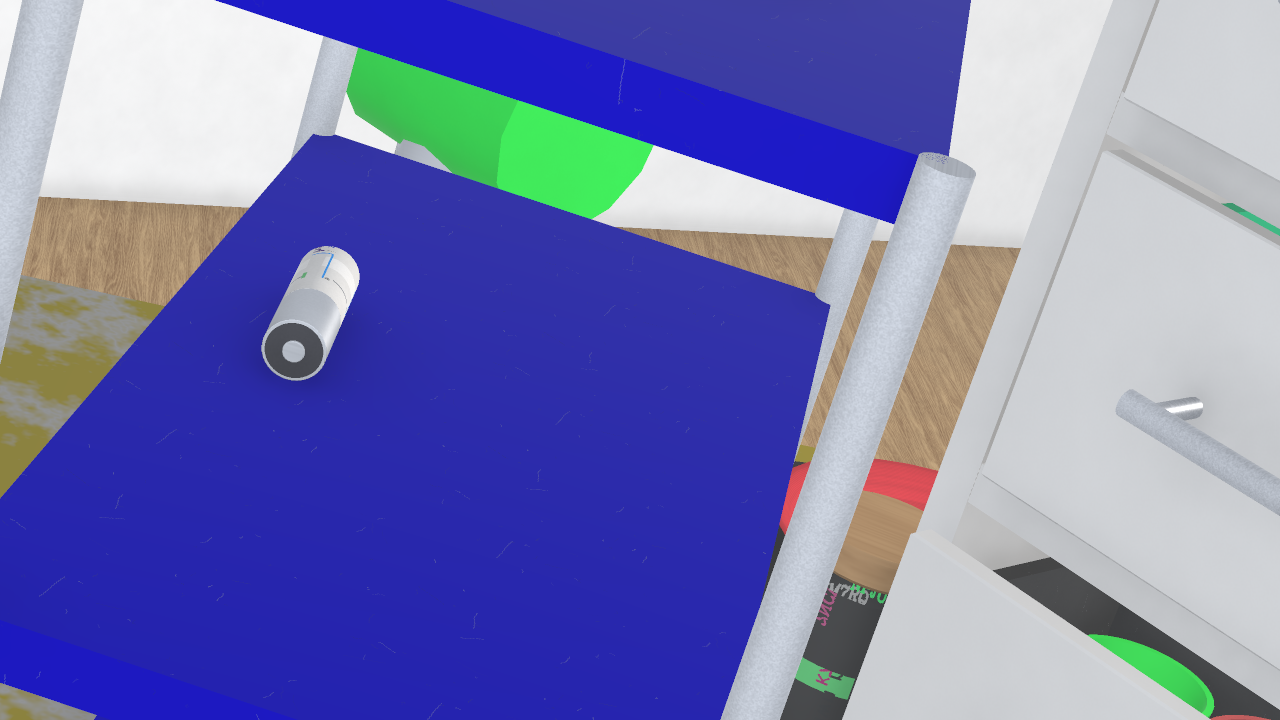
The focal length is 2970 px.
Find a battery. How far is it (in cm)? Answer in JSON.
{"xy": [310, 313], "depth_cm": 95.0}
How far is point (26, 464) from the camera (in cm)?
131.0
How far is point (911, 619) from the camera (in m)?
1.132
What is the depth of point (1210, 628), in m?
1.092
